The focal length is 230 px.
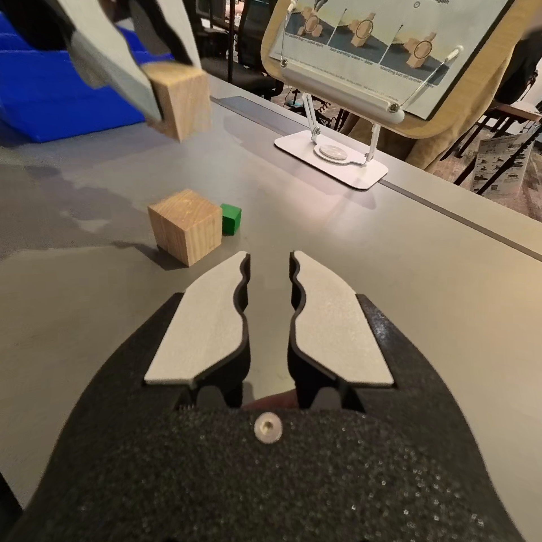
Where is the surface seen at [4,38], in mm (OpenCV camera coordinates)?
(-433, -378, 370)

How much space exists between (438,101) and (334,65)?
159mm

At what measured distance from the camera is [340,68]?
341 millimetres

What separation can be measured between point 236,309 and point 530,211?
143.28 inches

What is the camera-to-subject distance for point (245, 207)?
0.326m

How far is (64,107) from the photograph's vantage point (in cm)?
32.7

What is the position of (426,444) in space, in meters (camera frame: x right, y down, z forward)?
(0.034, 0.038, 0.050)

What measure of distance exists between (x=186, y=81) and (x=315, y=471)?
0.726 ft

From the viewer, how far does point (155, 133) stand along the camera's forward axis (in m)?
0.419

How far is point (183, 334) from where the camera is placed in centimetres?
7.5

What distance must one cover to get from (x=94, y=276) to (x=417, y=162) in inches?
62.34

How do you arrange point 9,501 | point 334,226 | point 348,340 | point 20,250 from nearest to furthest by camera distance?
point 348,340 → point 9,501 → point 20,250 → point 334,226

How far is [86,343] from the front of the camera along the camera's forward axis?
17.6cm

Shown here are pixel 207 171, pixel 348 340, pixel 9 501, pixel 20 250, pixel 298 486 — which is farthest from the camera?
pixel 207 171

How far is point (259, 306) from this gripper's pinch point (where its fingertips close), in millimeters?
95

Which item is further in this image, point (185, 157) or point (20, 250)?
point (185, 157)

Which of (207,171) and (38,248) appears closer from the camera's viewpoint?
(38,248)

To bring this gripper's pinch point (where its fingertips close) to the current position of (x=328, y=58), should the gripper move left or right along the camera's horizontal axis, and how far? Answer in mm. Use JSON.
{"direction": "right", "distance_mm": 89}

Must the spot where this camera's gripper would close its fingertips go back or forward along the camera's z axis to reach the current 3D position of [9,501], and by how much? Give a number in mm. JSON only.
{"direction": "back", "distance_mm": 18}

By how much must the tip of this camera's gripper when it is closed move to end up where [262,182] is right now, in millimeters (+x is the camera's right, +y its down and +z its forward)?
(-13, -138, 236)

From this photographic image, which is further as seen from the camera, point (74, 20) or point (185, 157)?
point (185, 157)

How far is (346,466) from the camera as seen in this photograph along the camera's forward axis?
4.4 cm

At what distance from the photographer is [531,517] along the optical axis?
0.518 feet

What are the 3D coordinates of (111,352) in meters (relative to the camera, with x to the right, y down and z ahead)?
(-0.123, 0.063, 0.176)

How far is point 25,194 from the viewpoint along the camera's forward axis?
0.865ft

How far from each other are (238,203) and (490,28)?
36.8cm

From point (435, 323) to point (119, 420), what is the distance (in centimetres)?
29.8
